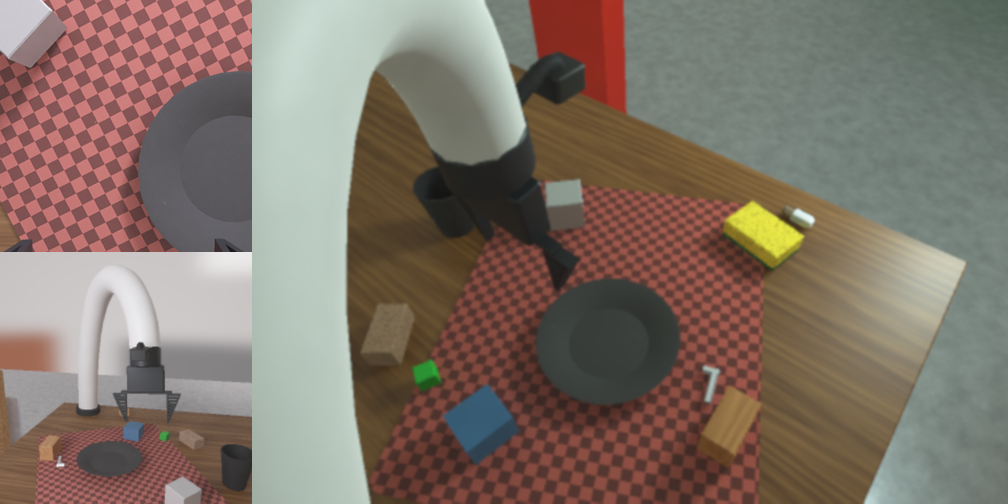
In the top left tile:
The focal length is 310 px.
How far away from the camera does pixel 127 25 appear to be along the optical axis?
0.266 meters

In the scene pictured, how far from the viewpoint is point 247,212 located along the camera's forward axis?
0.863 ft

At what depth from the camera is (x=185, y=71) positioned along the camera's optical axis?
0.265 m

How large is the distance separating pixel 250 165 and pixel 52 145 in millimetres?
170

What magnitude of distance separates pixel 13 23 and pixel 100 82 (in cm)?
8.2

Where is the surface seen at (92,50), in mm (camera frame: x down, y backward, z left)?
(-65, -269, 29)

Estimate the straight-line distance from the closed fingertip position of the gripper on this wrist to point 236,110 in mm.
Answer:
153

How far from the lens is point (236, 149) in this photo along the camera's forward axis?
0.261 meters

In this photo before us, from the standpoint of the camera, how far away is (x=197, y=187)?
0.264 meters

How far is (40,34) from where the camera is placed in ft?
0.779

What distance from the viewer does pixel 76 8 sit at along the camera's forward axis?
268mm

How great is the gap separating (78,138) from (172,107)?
86mm

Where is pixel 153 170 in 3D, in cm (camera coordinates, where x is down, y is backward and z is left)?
(3.7, -25.6, -2.2)

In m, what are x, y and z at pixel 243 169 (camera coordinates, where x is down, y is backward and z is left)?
(0.037, -0.262, -0.099)

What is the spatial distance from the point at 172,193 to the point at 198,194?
2.3 cm

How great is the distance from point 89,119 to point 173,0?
12.4 cm

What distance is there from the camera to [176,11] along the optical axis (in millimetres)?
264

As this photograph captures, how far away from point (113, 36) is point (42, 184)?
14.3 cm

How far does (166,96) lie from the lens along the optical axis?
26.7 cm
